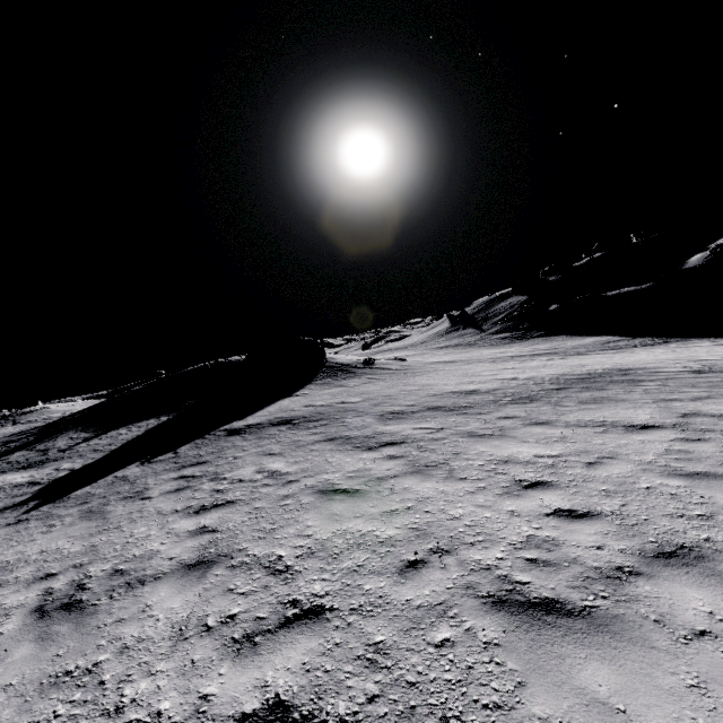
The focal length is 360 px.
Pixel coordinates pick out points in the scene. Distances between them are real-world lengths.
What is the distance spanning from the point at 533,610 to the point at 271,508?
15.2 ft

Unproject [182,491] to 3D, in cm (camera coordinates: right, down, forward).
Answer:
(-422, 308, 852)

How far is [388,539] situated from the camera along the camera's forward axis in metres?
4.93

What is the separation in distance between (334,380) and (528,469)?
1864 cm

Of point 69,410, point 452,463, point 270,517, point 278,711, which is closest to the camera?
point 278,711

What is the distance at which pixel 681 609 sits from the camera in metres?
3.15

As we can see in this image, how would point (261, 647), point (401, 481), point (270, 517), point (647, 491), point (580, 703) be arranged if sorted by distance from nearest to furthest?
point (580, 703)
point (261, 647)
point (647, 491)
point (270, 517)
point (401, 481)

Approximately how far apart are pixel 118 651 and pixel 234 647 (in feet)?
4.45

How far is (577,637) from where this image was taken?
3018 mm

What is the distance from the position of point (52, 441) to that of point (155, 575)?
2049 centimetres

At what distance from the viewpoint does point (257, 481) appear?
8.23 metres

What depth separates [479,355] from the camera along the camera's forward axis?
37.2m

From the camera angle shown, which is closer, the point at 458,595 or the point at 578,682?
the point at 578,682

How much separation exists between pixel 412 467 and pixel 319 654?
15.0 feet

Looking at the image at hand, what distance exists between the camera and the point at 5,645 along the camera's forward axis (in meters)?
4.23

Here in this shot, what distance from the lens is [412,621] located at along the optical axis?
3.46m

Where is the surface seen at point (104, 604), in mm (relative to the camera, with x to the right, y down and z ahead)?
(-3319, 3144, 4668)

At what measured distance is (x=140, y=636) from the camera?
3957mm

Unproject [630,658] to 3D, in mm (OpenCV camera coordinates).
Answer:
(2071, 2280, 2779)

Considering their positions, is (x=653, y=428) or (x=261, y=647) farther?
(x=653, y=428)

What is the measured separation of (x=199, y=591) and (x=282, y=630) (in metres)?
1.57

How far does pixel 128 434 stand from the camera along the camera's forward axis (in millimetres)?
17812

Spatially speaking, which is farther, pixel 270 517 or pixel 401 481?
pixel 401 481
